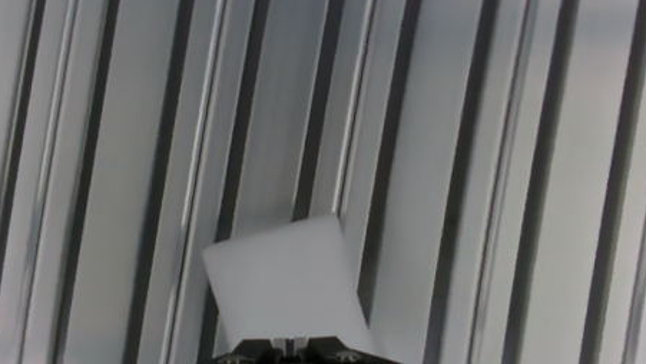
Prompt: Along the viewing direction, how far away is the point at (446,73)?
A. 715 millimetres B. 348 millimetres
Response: B

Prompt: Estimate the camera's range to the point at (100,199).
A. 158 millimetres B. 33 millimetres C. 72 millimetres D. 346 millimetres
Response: D

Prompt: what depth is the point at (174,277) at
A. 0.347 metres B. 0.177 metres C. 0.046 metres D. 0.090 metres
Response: A

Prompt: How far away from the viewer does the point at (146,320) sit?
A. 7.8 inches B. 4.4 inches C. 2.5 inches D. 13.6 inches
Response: D

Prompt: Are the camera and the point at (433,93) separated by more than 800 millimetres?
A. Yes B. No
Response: B

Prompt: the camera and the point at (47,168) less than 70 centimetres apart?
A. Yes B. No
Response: A

